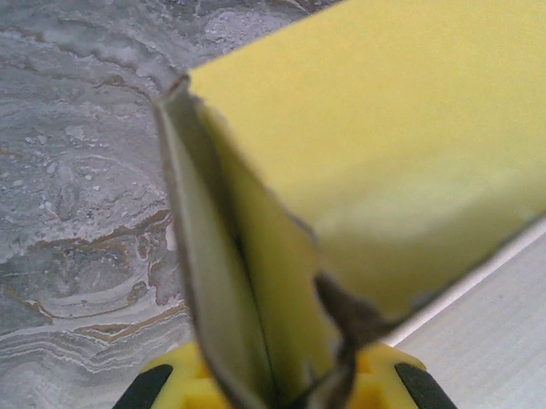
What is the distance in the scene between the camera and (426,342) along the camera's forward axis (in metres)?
0.14

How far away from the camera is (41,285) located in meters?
0.14

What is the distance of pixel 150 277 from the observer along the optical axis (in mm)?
146

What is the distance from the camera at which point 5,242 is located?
0.15 meters

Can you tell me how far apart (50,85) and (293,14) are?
0.14 m

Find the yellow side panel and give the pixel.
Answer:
[375, 129]

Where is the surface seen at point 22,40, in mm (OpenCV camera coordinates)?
(-138, -89, 179)

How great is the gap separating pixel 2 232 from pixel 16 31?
4.47 inches

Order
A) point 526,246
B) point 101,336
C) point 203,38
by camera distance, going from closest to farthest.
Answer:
point 101,336, point 526,246, point 203,38

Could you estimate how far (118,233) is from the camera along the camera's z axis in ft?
0.49

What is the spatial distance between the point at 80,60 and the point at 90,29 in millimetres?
22

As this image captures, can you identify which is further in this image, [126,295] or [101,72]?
[101,72]

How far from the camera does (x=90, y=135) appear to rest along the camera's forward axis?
16.5cm

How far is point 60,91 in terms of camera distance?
171mm

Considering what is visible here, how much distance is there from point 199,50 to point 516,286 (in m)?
0.20

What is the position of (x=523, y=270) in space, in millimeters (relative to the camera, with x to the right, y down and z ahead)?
(117, 31, 158)

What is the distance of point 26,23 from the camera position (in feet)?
0.60

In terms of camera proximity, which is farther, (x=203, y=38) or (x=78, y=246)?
(x=203, y=38)
